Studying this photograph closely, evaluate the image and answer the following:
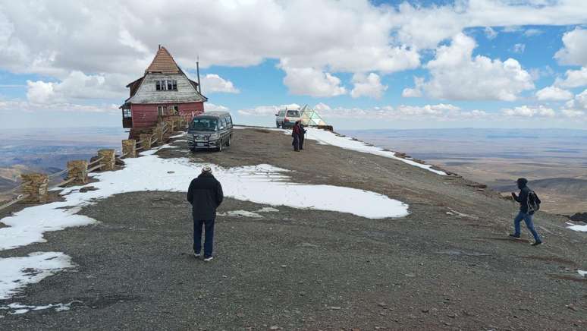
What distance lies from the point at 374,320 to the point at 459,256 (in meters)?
5.03

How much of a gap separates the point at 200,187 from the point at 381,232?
614 centimetres

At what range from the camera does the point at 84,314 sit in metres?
5.70

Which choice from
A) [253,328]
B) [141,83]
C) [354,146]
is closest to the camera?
[253,328]

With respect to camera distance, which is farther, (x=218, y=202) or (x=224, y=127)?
(x=224, y=127)

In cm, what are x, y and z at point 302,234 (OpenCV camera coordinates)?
(25, 198, 1098)

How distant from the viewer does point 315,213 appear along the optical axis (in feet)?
44.8

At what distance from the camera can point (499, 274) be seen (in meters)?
8.64

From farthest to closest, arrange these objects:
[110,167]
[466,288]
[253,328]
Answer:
[110,167]
[466,288]
[253,328]

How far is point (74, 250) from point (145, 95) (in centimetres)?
3742

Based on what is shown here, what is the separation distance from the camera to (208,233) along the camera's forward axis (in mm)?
8125

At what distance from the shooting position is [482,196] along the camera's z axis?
21375 millimetres

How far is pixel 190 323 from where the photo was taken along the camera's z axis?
555cm

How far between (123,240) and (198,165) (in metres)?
11.2

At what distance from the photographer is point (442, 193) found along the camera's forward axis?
19547mm

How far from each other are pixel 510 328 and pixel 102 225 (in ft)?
34.3

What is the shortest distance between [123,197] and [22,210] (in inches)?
124

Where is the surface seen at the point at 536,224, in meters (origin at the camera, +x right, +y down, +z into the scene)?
(9.81, 2.37, 15.34)

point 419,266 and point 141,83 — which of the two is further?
point 141,83

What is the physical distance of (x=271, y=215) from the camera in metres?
13.0

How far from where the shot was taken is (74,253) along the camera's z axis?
28.1 feet

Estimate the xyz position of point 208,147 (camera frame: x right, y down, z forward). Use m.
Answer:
(-5.35, -1.13, 24.06)

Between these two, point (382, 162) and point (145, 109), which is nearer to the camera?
point (382, 162)
